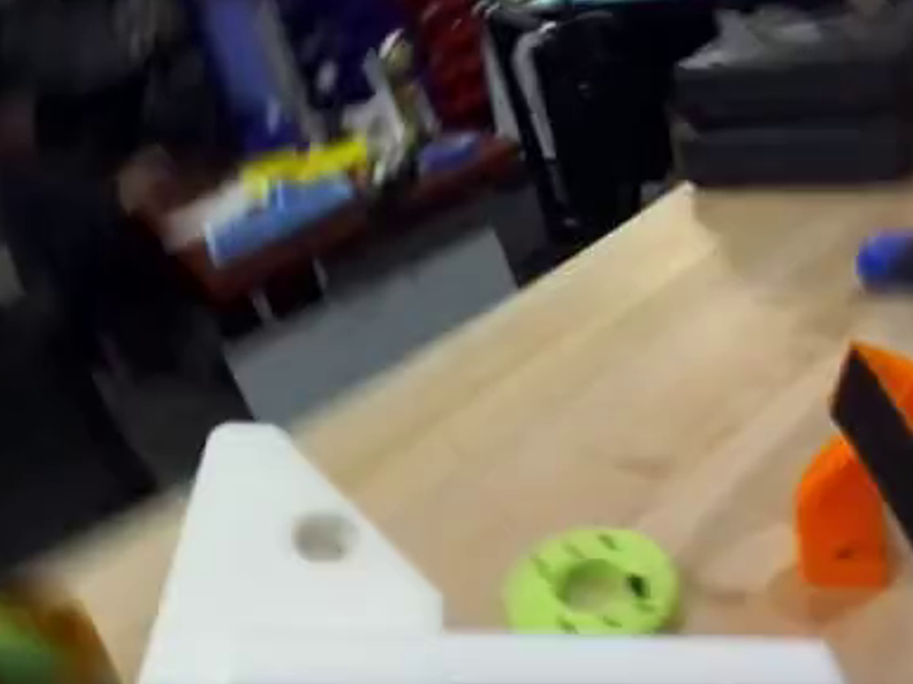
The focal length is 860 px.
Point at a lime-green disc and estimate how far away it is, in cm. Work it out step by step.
Location: (592, 585)
Opposite edges: (509, 581), (677, 581)
Apparent size = 677 - 509 = 168 px
Real size ≈ 8.9 cm
Distance = focal length * real size / apparent size = 860 * 8.9 / 168 = 45.6 cm
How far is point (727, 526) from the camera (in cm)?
48.6
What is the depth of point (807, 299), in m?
0.668
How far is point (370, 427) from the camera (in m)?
0.708
